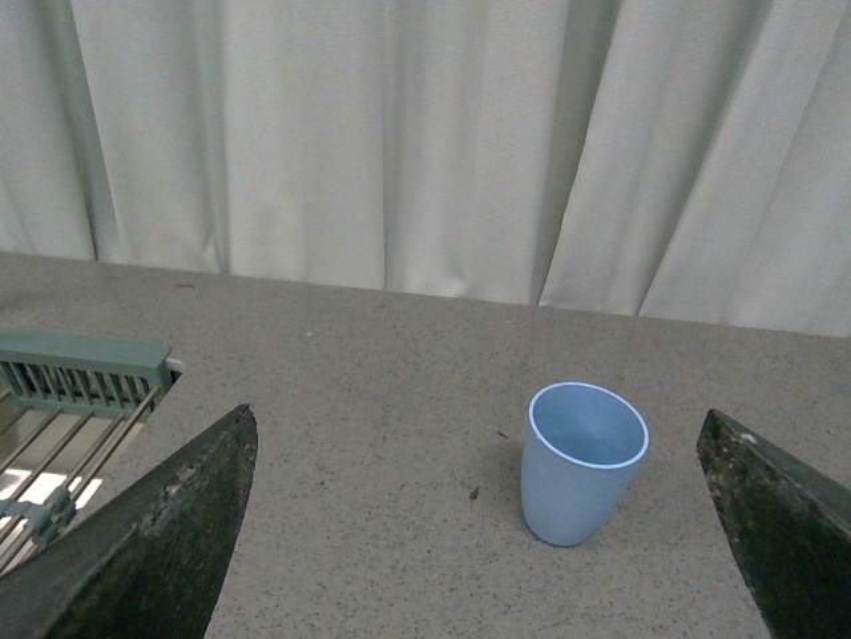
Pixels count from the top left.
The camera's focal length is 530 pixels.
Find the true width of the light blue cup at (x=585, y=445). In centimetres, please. 7.0
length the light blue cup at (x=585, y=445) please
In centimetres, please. 11.6
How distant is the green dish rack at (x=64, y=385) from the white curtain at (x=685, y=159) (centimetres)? 69.2
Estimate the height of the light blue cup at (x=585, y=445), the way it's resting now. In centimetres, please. 10.4
